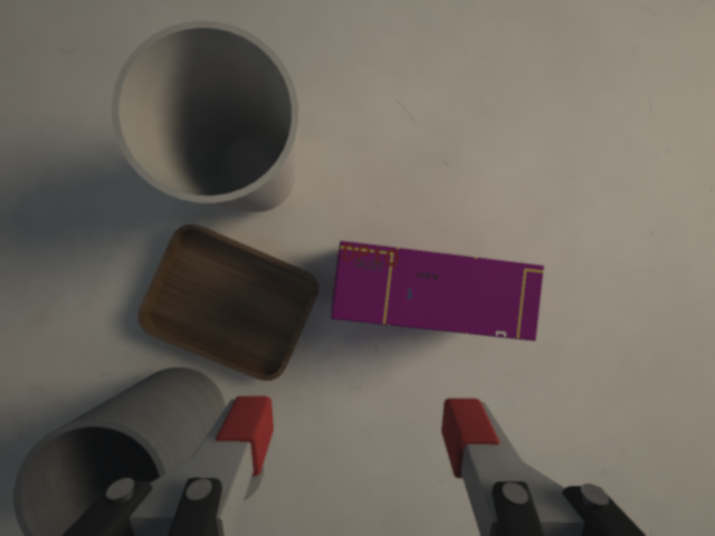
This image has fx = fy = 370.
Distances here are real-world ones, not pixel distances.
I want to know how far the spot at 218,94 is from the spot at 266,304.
5.2 inches.
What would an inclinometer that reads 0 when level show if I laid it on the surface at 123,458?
90°.
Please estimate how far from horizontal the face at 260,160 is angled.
0°.
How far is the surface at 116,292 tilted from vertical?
90°.
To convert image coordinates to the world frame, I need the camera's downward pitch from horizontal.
86°.
